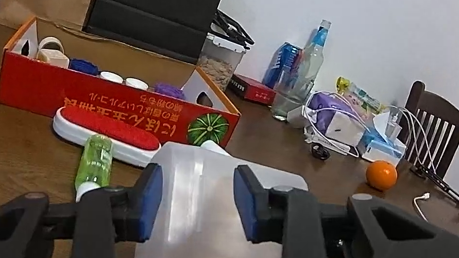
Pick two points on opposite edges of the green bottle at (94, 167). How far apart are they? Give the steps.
Actual size ~ 3.3 cm
Edge pixels: (78, 165), (111, 170)
Apparent size = sqrt((111 - 78)**2 + (170 - 165)**2) = 33 px
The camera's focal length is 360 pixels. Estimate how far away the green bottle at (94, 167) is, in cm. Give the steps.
Depth = focal length * actual size / apparent size = 360 * 3.3 / 33 = 36.0 cm
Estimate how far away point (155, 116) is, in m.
0.47
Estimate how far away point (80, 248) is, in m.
0.07
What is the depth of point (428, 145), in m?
1.16
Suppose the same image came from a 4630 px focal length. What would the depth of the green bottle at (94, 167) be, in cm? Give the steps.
Depth = focal length * actual size / apparent size = 4630 * 3.3 / 33 = 463.0 cm
